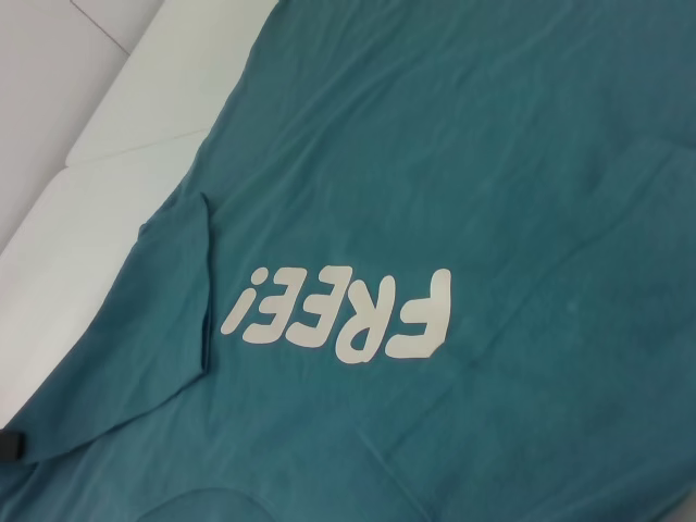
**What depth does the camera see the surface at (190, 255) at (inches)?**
20.1 in.

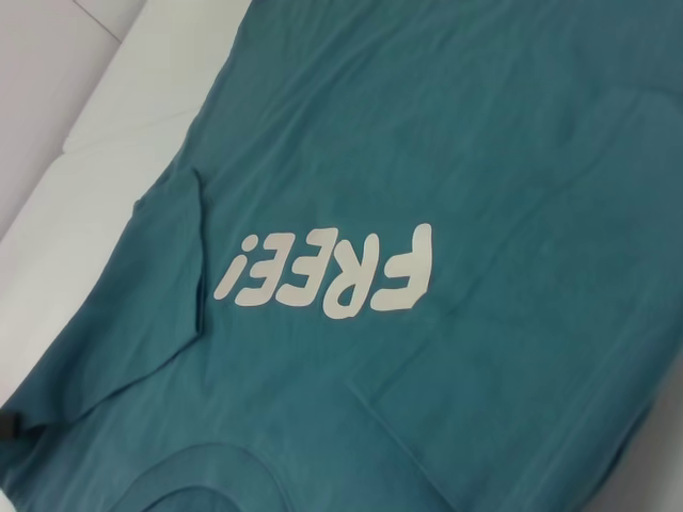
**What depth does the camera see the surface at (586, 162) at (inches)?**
11.8 in.

